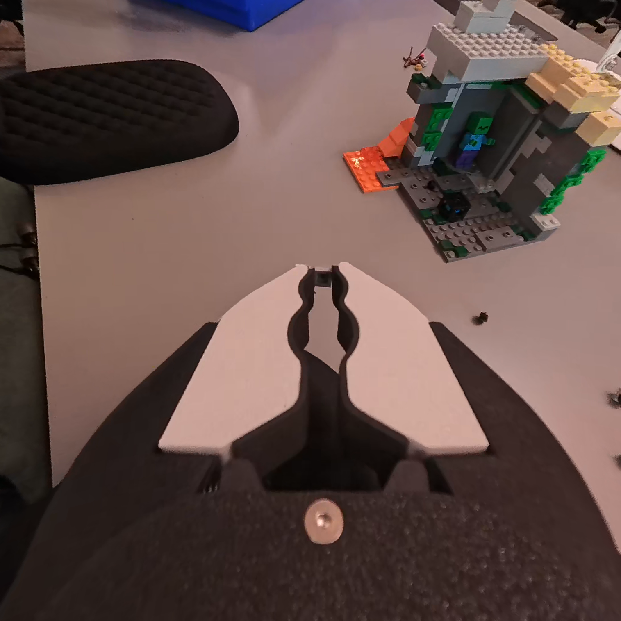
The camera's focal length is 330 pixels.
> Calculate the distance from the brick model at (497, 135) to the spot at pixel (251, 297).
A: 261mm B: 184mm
A: 261mm
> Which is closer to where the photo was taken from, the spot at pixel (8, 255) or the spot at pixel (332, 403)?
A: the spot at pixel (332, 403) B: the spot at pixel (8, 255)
A: the spot at pixel (332, 403)
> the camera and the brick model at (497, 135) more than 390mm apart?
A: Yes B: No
B: No
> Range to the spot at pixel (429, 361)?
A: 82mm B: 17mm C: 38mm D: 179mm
A: 82mm
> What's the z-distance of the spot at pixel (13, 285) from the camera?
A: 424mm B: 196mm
B: 196mm
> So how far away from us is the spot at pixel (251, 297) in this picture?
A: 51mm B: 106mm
B: 106mm
